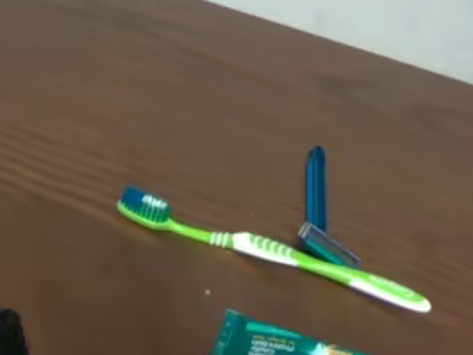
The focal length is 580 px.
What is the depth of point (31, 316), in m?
0.266
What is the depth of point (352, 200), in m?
0.399
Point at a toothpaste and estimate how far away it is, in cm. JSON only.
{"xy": [261, 352], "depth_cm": 26.8}
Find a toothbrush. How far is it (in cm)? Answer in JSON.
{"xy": [143, 207], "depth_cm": 32.8}
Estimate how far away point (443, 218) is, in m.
0.407
